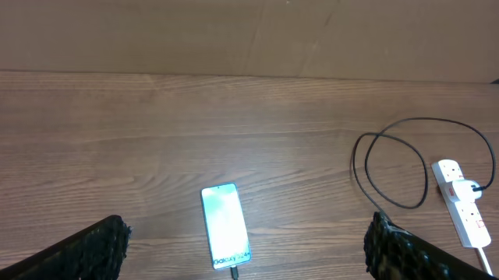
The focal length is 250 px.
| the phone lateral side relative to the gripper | Left. |
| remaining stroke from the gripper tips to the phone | 320 mm. |
